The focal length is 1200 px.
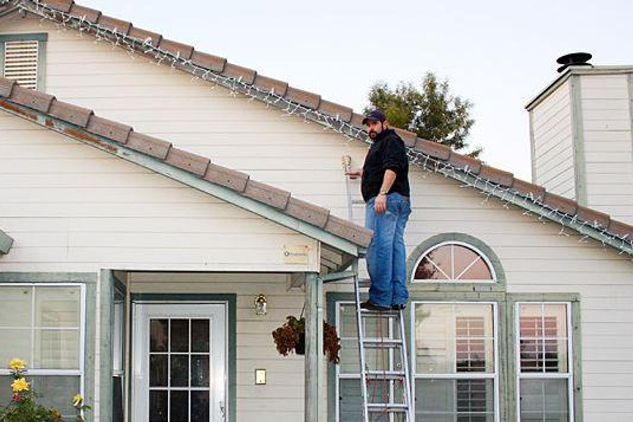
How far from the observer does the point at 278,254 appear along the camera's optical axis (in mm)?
10031

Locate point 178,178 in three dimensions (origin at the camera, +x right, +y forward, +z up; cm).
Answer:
(-115, 998, 27)

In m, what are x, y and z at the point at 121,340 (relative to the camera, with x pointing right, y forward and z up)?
(-1.93, 11.88, -1.28)

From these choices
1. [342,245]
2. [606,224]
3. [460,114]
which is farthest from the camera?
[460,114]

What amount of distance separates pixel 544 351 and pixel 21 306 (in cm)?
519

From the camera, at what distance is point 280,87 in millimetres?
12430

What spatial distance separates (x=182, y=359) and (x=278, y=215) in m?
3.11

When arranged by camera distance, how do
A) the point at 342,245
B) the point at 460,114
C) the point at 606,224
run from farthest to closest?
the point at 460,114, the point at 606,224, the point at 342,245

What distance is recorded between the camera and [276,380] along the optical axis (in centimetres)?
1208

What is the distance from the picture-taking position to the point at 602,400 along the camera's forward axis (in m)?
12.0

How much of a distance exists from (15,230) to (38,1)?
3363mm

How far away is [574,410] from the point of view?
473 inches

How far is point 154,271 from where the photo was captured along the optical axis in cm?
1027

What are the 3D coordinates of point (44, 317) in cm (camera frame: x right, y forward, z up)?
(-234, 1034, -91)

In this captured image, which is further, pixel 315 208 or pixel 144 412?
pixel 144 412

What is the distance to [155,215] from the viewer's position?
1014cm

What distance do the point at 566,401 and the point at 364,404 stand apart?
2.80 m

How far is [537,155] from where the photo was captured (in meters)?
15.1

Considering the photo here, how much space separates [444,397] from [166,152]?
4002mm

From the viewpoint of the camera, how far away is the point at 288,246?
1002 centimetres

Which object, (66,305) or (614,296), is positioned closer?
(66,305)

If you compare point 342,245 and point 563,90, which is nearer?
point 342,245

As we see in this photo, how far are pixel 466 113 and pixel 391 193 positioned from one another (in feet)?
56.7
